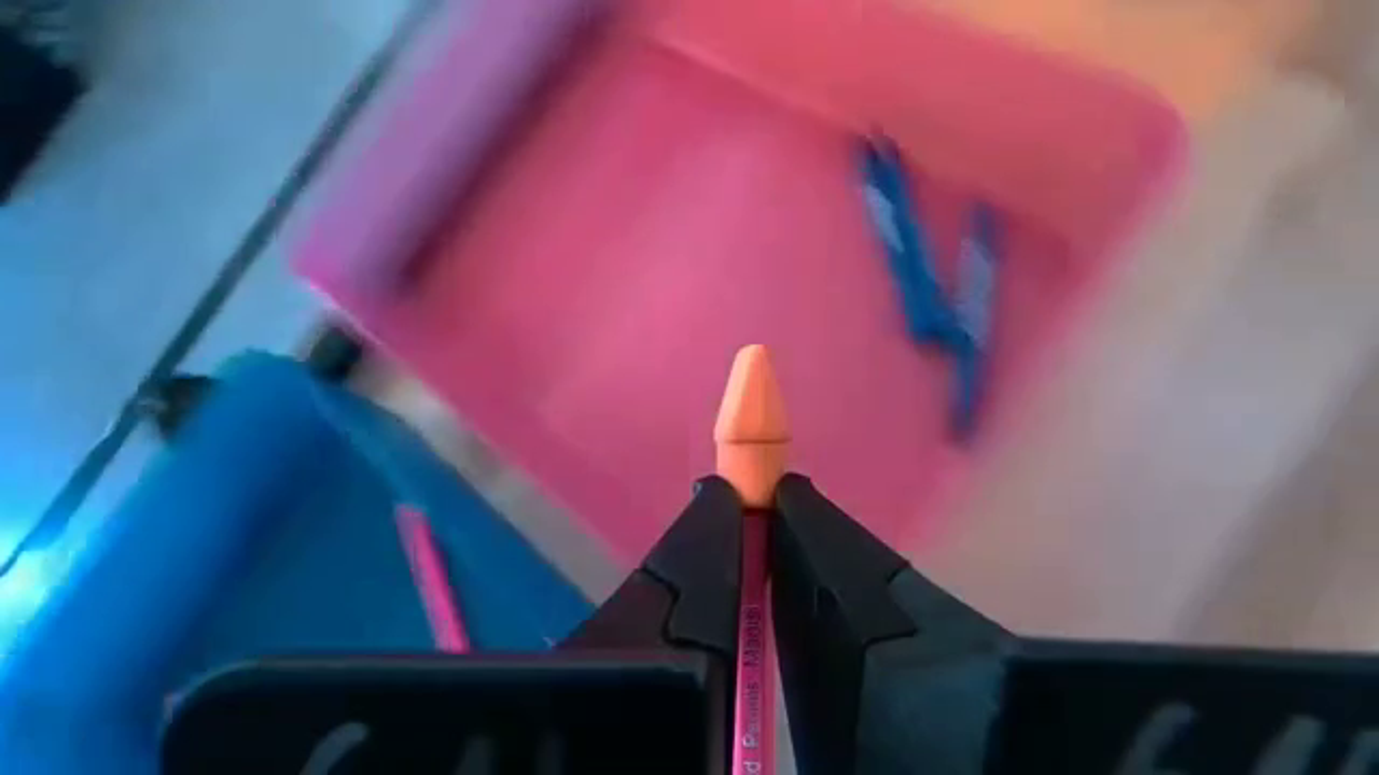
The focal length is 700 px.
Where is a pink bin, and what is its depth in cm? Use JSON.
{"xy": [658, 240], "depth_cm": 29.1}
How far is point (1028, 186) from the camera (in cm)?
23.7
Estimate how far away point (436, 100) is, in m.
0.29
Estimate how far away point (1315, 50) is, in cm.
22.8
